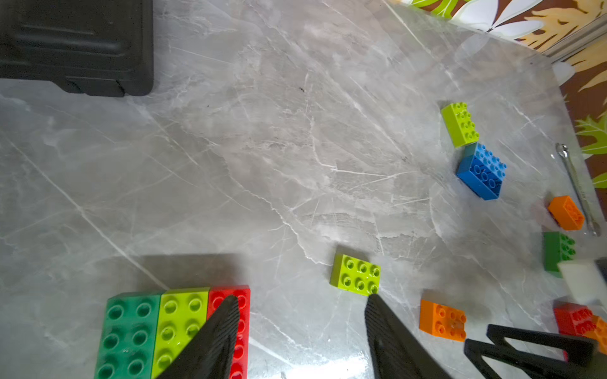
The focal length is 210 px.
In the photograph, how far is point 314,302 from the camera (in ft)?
0.734

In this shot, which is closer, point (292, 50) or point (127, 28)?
point (127, 28)

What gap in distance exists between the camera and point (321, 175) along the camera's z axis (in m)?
0.259

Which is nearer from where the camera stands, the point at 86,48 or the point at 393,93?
the point at 86,48

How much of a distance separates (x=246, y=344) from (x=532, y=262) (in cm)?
45.0

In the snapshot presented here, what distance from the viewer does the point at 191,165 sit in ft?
0.708

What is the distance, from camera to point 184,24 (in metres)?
0.246

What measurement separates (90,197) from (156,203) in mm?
51

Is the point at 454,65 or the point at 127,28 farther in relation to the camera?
the point at 454,65

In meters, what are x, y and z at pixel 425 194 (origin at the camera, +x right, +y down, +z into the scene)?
(0.176, 0.010, 0.304)

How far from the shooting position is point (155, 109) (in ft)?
0.711

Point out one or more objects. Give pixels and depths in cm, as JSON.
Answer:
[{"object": "loose lime brick", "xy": [357, 275], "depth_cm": 22.4}]

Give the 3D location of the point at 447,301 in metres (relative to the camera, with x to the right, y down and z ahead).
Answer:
(0.189, 0.139, 0.276)

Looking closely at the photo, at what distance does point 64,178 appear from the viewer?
0.597ft

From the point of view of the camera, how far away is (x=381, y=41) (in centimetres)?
34.5

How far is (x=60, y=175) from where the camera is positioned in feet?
0.596

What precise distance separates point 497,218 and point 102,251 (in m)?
0.507

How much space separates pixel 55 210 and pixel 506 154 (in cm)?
61.5
